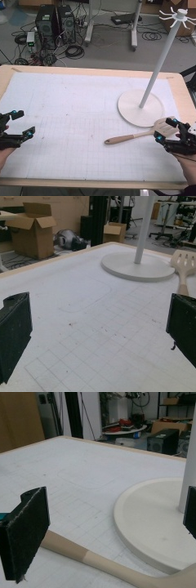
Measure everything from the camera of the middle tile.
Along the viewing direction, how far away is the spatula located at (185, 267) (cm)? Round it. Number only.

51

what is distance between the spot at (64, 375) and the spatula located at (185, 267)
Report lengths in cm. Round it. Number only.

45

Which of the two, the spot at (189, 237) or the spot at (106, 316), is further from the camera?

spot at (189, 237)

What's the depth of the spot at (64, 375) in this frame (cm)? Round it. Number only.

21

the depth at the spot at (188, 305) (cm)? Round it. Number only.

9

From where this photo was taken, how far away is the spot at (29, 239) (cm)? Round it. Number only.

220

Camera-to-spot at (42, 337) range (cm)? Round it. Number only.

26

